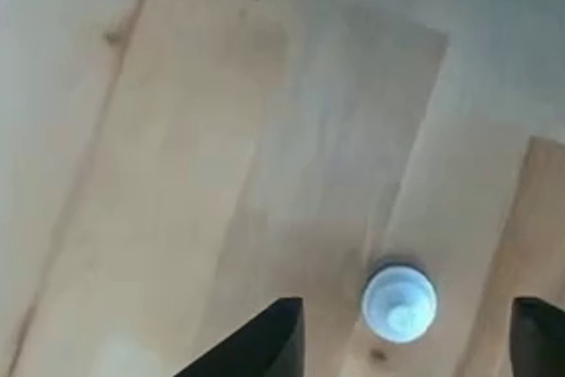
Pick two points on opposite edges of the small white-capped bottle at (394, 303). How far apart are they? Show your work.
True size ≈ 1.7 cm
Endpoints: (361, 303), (437, 303)
Apparent size = 437 - 361 = 76 px
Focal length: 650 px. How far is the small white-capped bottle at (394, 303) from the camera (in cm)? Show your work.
Depth = focal length × true size / apparent size = 650 × 1.7 / 76 = 14.5 cm
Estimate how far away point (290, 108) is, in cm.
18.6
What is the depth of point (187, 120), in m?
0.19
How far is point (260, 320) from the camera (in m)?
0.10
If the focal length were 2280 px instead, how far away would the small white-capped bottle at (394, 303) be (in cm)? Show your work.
Depth = focal length × true size / apparent size = 2280 × 1.7 / 76 = 51.0 cm
